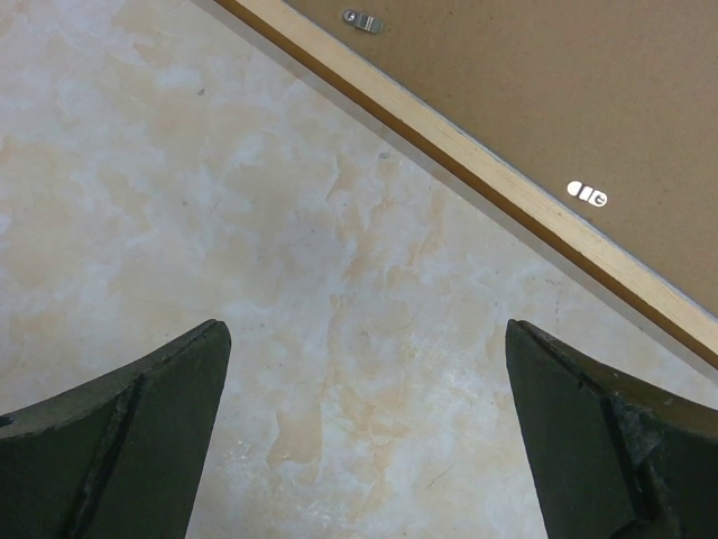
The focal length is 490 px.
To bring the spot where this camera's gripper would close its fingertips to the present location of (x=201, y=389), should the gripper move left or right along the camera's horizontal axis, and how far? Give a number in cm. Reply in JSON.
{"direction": "left", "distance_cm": 4.3}

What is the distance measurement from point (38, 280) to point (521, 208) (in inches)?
10.51

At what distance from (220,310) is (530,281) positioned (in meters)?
0.177

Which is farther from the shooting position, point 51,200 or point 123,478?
point 51,200

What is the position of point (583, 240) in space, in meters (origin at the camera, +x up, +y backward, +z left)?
(0.016, -0.269, -0.126)

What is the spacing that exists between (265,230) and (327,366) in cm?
8.3

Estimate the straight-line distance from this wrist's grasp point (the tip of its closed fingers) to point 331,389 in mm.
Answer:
132

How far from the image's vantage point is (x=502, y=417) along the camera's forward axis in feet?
0.908

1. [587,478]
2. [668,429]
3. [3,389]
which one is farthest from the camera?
[3,389]

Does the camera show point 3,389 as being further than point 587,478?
Yes

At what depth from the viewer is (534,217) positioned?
0.267 m

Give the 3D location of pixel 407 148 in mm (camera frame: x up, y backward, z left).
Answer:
(69, -279, -28)

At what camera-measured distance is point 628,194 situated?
28.0 cm

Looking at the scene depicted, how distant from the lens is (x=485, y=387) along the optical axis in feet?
0.909

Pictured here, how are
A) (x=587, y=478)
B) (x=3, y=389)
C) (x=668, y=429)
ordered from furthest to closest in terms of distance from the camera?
(x=3, y=389) > (x=587, y=478) > (x=668, y=429)

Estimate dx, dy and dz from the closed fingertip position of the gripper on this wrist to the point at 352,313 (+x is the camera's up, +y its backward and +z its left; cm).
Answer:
(-0.6, -12.5, 0.6)

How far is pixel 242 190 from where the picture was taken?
0.272m

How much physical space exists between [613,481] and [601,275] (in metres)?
0.218

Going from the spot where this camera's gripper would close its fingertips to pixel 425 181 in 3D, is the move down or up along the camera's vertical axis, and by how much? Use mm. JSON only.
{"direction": "up", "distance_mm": 70}

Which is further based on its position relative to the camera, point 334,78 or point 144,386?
point 334,78

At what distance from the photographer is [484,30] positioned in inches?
10.83

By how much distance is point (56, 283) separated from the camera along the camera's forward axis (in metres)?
0.264

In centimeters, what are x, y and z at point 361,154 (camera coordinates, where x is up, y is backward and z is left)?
(6.6, -27.7, -0.2)

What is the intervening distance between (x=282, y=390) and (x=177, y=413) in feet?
0.536

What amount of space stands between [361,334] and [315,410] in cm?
4.9

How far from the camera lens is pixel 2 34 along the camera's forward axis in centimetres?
26.7

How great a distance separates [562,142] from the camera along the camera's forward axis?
0.280 m
